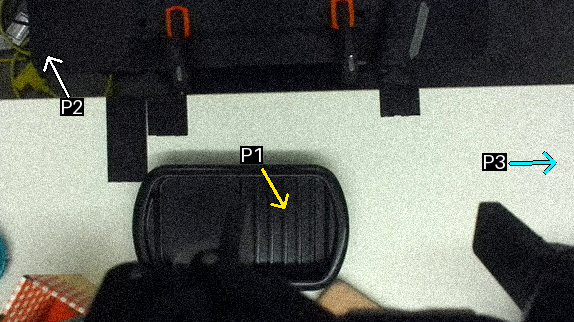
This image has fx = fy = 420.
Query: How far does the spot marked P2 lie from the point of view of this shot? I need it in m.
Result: 0.548
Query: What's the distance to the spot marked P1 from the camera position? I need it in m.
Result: 0.525
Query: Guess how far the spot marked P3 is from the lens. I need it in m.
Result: 0.538
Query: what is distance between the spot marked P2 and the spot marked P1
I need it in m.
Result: 0.368
